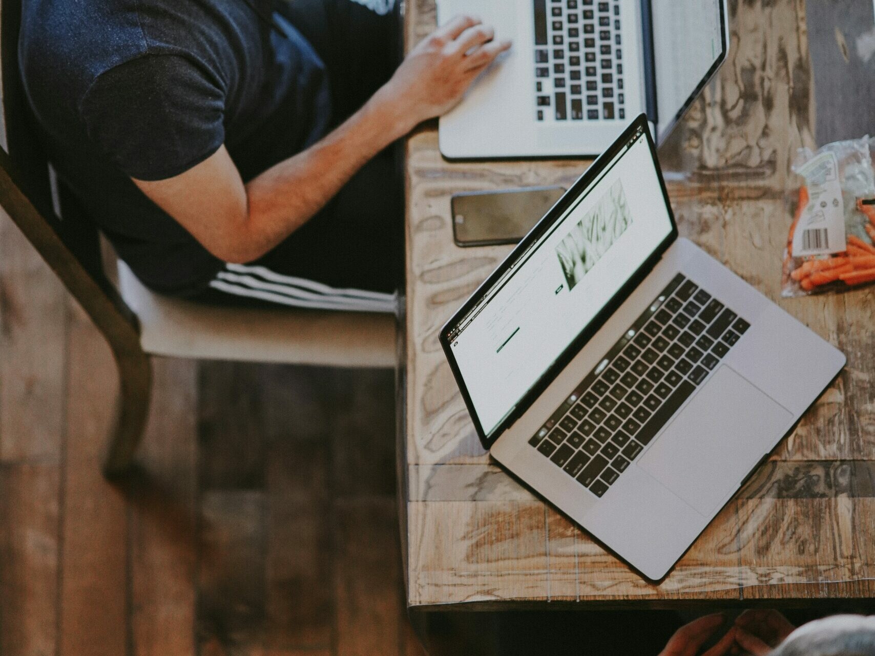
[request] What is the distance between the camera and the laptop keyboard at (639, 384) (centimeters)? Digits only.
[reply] 150.5
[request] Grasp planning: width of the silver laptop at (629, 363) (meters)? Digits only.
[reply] 0.376
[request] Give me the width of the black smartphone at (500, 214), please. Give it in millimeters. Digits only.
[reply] 66
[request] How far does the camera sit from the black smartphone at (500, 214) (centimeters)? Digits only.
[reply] 155.2
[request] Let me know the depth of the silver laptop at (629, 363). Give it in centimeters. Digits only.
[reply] 151.3
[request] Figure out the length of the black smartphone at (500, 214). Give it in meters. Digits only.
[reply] 0.145
